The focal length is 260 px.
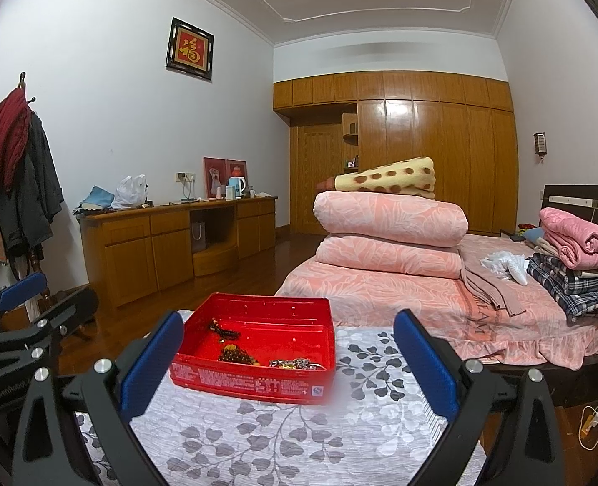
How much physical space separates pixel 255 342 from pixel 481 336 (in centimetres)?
73.2

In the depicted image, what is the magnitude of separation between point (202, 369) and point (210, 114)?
2.827m

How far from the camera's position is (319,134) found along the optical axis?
12.692 feet

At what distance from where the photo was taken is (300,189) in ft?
13.721

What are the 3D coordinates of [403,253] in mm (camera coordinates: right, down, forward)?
(410, 39, 951)

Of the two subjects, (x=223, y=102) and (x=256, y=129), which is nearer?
(x=223, y=102)

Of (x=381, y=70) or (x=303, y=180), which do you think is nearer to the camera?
(x=381, y=70)

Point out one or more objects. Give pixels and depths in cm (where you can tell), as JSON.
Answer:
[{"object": "cable", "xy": [596, 419]}, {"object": "wooden cabinet", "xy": [171, 240], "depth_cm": 172.2}, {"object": "box", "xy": [246, 379], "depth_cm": 30.1}, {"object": "beads", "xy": [238, 354], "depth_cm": 39.0}, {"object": "bed", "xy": [455, 302], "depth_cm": 73.4}, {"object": "coat rack", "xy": [22, 78]}]

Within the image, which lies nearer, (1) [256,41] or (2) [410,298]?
(2) [410,298]

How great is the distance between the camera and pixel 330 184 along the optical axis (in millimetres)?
1105

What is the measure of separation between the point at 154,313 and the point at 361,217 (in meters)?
1.363

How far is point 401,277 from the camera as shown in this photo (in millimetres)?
940

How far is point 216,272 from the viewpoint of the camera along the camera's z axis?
2152 millimetres

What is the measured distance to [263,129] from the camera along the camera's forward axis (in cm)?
343.4

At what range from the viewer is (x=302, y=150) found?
13.269 ft

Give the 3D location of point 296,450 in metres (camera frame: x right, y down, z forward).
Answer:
(0.000, 0.242, 0.226)

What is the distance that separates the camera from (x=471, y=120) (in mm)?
2502

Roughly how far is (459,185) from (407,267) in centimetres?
258.0
